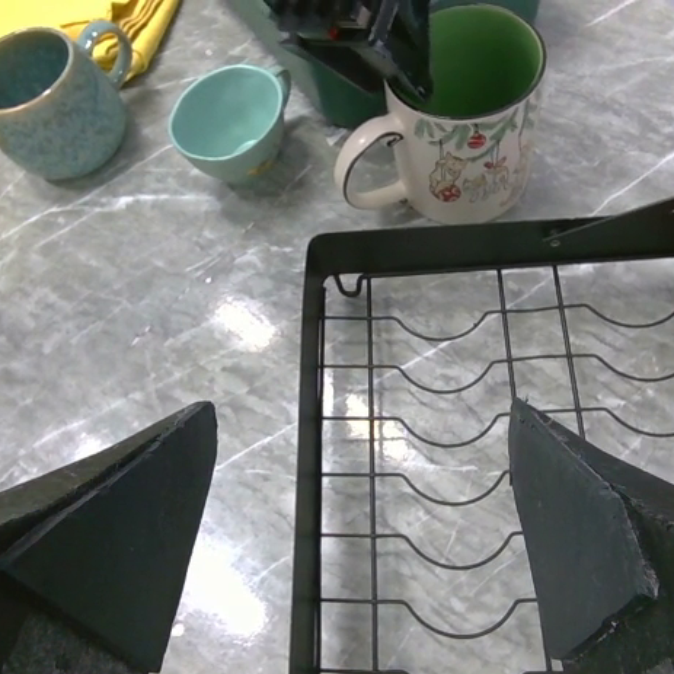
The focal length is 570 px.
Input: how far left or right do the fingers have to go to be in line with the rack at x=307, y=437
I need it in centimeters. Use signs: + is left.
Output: +3.5
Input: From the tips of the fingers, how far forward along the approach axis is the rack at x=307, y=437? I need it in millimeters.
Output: 84
